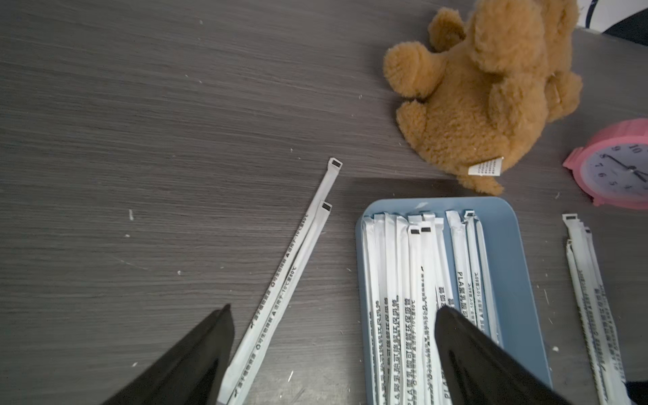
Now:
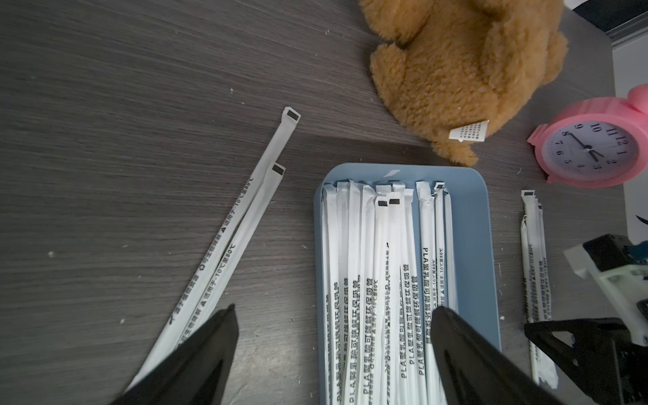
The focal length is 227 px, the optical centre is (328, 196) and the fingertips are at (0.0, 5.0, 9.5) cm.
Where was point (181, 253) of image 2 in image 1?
[258, 273]
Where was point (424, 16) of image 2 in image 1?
[439, 77]
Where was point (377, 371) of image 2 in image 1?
[420, 387]
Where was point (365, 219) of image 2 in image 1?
[400, 245]
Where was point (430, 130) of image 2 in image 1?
[452, 167]
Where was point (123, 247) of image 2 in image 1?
[221, 268]
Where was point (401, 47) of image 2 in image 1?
[421, 102]
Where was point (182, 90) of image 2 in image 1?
[259, 154]
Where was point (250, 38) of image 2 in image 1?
[303, 111]
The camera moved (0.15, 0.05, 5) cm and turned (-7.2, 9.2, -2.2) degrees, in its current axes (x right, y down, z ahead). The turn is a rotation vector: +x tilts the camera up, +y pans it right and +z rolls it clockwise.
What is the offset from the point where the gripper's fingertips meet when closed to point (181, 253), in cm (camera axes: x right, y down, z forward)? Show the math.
In image 1: (258, 273)
Lens distortion: small
Without the rotation = (258, 273) rotated by (7.2, -9.2, 2.2) degrees = (216, 243)
Shift in x = 216 - 181 = 35 px
Pixels from centre = 216 - 328 = -112 px
Depth = (focal length × move right - pixels from centre × move ahead) / shift = (227 × 0.15 - (-112) × 5) / 35 = (34.05 - (-560)) / 35 = 594.05 / 35 = 17.0 cm
Right of the camera ≈ -11.1 cm
Down from the camera ≈ 4.0 cm
From the fingertips = (right, down, depth) - fingertips = (-11.1, 4.0, 17.0) - (0.0, 5.0, 9.5) = (-11.1, -1.0, 7.5) cm
Would the fingertips close on that exact spot? no
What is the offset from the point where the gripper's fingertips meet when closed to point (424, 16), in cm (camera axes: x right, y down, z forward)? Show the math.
In image 1: (439, 77)
Lens distortion: small
Without the rotation = (439, 77) rotated by (7.2, -9.2, 2.2) degrees = (408, 51)
Shift in y = 51 - 16 = 35 px
Pixels from centre = 51 - 196 = -145 px
Depth = (focal length × move down - pixels from centre × move ahead) / shift = (227 × 0.05 - (-145) × 5) / 35 = (11.35 - (-725)) / 35 = 736.35 / 35 = 21.0 cm
Right of the camera ≈ 8.9 cm
Down from the camera ≈ -15.6 cm
From the fingertips = (right, down, depth) - fingertips = (8.9, -15.6, 21.0) - (0.0, 5.0, 9.5) = (8.9, -20.6, 11.5) cm
Would the fingertips close on that exact spot? no
